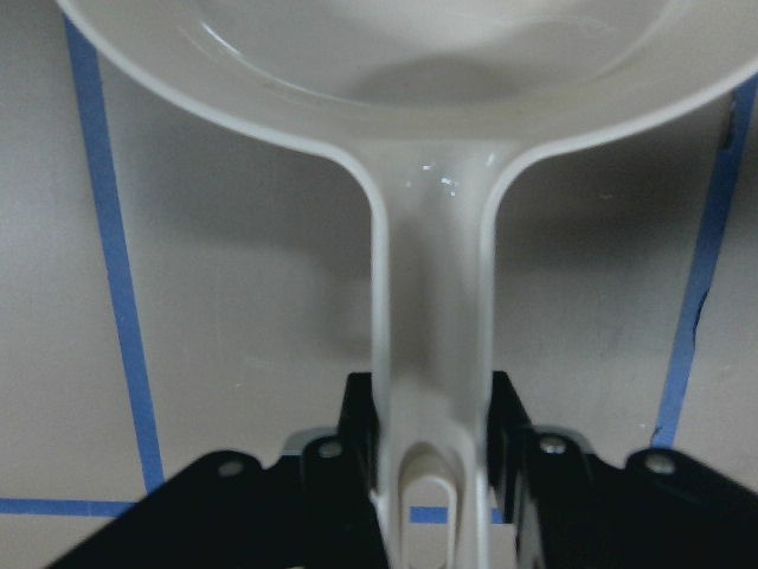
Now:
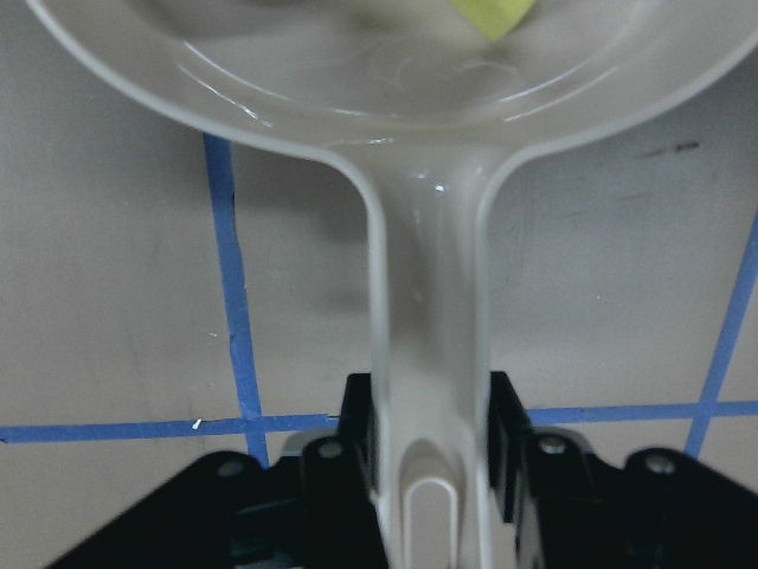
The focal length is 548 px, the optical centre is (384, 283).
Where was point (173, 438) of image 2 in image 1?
hidden
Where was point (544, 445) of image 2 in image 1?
on the gripper
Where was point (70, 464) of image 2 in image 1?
hidden
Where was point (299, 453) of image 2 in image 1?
on the gripper
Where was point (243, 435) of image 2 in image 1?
hidden
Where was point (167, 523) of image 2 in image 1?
on the gripper
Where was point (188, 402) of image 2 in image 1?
hidden
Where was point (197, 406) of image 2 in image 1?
hidden
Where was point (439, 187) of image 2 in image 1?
moved
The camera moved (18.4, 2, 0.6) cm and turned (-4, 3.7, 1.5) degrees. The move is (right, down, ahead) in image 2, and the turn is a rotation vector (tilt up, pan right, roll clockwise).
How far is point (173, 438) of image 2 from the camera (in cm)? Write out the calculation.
In image 1: hidden, so can't triangulate
Estimated depth ≈ 26.0 cm
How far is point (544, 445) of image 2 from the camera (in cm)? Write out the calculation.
In image 1: it moves with the camera, so can't triangulate
Estimated depth ≈ 10.8 cm
